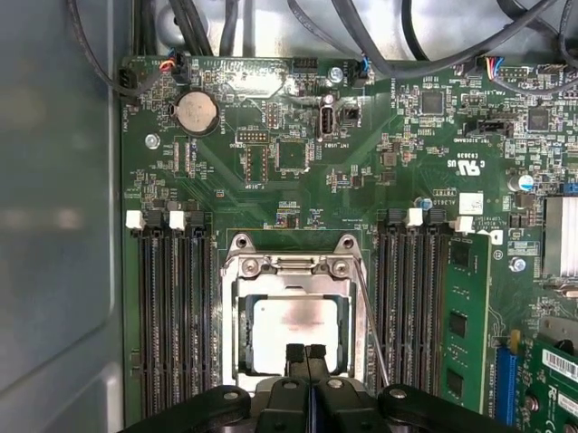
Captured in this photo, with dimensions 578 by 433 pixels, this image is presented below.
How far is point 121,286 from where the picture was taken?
0.186m

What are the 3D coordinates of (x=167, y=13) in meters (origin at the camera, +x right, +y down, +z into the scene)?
(-0.068, -0.113, 0.199)

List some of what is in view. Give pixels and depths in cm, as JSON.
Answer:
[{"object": "cpu cover", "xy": [291, 267], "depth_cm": 18.4}]

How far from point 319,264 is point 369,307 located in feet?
0.118

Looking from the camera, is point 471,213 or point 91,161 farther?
point 471,213

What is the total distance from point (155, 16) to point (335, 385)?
0.678ft

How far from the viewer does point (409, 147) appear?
0.190 metres

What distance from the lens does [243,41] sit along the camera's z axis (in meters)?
0.201

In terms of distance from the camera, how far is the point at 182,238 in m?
0.183

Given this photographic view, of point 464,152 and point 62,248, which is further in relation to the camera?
point 464,152

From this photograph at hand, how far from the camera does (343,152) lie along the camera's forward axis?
0.621ft

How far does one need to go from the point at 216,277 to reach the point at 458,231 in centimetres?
12.3

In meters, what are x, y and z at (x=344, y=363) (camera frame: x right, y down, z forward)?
(0.029, 0.077, 0.187)

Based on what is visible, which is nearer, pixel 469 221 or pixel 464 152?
pixel 469 221

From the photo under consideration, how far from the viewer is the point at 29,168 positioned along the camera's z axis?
120 millimetres

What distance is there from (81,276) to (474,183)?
19.8 cm

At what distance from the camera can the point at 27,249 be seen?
12.0 cm

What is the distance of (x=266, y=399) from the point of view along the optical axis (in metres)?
0.110
